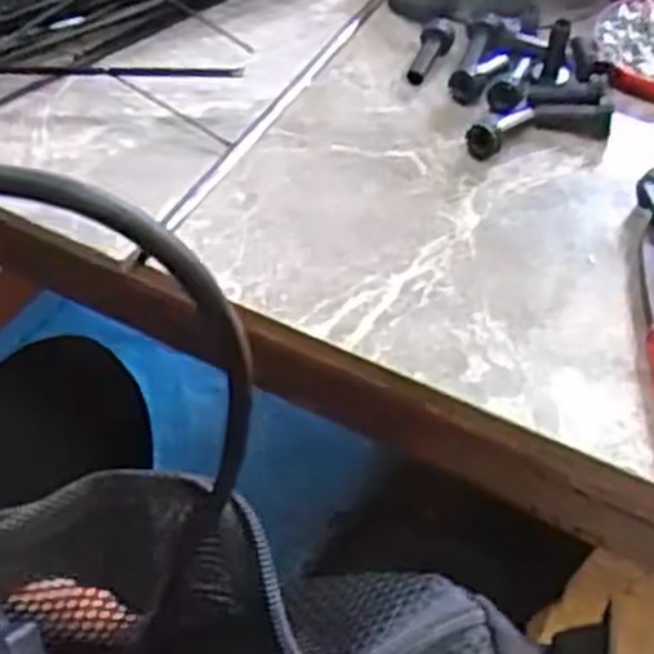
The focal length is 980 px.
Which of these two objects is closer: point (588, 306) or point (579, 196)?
point (588, 306)

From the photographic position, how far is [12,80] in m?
0.526

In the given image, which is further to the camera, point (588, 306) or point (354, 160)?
point (354, 160)

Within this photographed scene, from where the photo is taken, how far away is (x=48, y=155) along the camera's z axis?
1.627 ft

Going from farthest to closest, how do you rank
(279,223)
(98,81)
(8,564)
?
1. (98,81)
2. (279,223)
3. (8,564)

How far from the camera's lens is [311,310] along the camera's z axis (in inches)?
16.92

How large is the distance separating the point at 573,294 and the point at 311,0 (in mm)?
258

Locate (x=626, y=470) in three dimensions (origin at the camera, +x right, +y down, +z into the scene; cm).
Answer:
(11.4, 5.5, 38.3)

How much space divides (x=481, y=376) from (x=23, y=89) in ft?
0.971

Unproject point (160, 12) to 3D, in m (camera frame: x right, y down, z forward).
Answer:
(-0.095, -0.178, 0.563)

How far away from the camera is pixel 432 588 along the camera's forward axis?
0.293 metres

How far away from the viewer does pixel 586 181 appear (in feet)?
1.603

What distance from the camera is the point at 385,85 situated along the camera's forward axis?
0.533 meters

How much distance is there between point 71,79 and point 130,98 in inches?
1.34

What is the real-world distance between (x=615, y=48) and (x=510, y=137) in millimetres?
86

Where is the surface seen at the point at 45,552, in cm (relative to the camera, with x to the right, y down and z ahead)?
(-7.6, 6.1, 25.7)

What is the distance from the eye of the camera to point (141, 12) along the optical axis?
1.835 ft

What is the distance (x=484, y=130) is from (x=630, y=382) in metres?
0.150

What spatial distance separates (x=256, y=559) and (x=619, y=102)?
353mm

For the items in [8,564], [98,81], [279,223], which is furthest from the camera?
[98,81]

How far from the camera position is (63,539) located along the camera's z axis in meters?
0.258

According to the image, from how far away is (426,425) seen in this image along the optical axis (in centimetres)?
42.3

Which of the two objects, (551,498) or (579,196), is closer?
(551,498)
